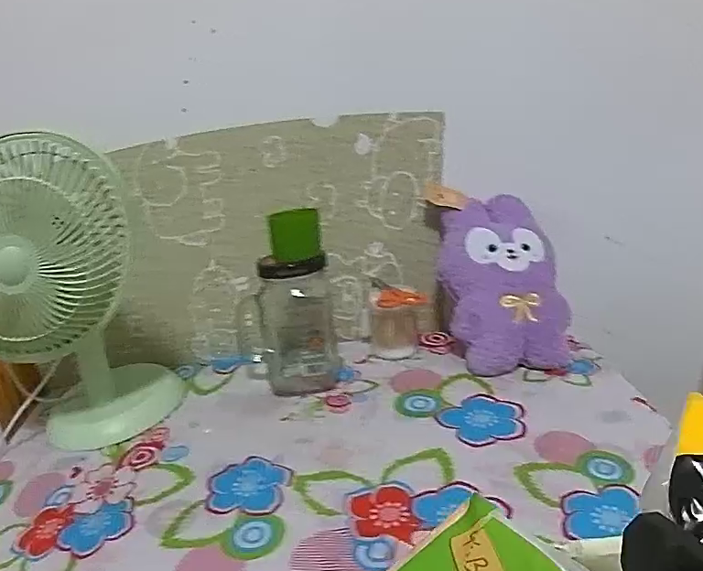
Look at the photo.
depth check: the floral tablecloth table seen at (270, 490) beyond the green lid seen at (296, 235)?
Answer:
no
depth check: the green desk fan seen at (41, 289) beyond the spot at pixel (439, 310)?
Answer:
no
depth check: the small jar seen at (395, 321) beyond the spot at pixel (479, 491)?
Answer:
yes
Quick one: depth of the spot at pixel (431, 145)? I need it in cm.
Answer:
66.5 cm
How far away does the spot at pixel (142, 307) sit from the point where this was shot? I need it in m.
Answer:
0.684 m
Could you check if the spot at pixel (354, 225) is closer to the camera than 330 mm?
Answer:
no
